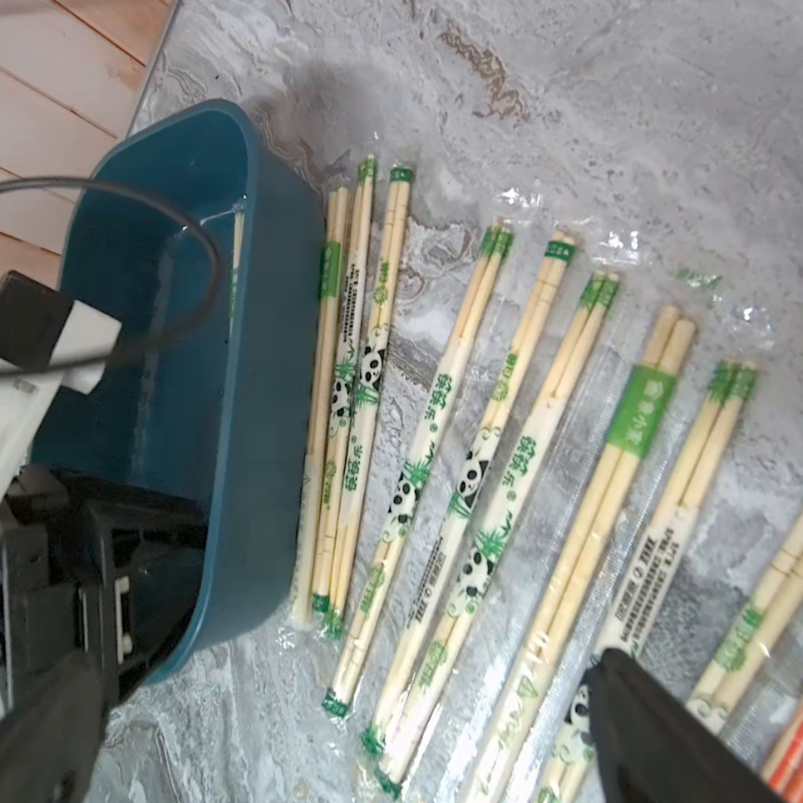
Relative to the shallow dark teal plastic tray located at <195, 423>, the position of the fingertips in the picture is lower.
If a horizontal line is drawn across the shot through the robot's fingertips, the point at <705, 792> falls below it.
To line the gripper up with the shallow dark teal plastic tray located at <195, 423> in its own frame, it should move 9.6 cm left and 8.6 cm down.
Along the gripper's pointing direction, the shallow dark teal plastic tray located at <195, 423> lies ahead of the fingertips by 21.7 cm.
